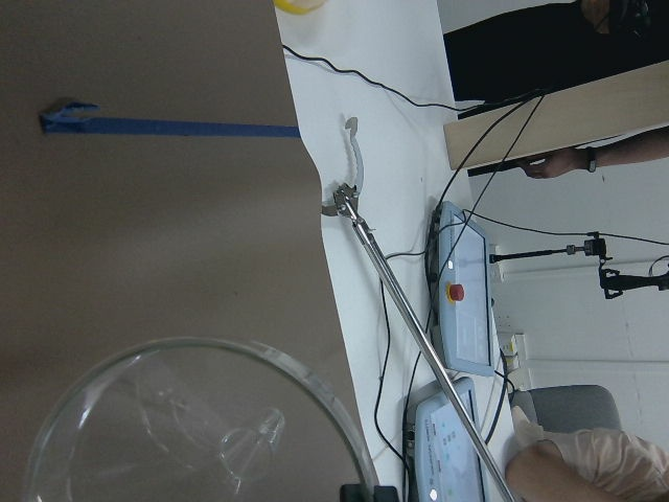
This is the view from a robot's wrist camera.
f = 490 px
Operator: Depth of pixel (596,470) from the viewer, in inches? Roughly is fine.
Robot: 40 inches
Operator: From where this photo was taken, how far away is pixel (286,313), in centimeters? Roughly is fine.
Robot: 39 centimeters
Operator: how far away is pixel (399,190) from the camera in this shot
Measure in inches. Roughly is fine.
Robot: 31 inches
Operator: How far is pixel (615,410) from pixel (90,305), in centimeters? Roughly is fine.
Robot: 168 centimeters
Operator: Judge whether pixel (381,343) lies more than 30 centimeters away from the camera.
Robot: Yes
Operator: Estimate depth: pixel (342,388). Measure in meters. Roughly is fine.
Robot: 0.44 meters
